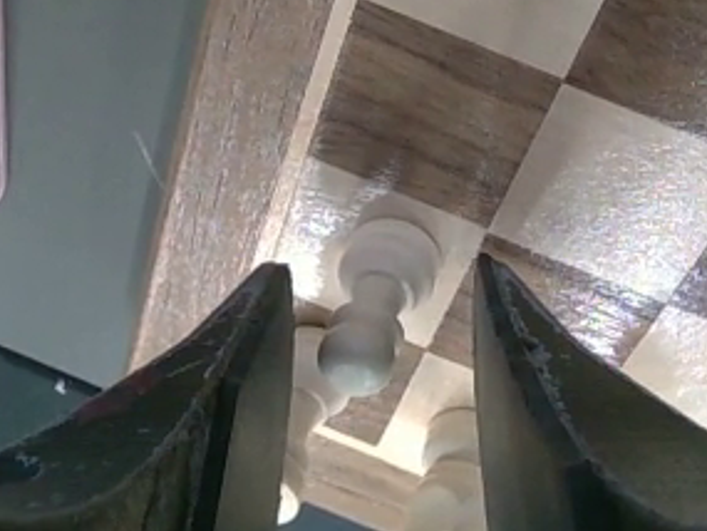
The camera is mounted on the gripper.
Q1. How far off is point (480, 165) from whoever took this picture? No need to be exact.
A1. About 0.14 metres

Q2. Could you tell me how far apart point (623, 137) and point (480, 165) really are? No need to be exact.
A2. About 0.02 metres

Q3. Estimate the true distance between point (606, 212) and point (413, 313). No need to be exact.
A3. About 0.04 metres

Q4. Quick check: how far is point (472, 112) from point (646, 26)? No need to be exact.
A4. About 0.03 metres

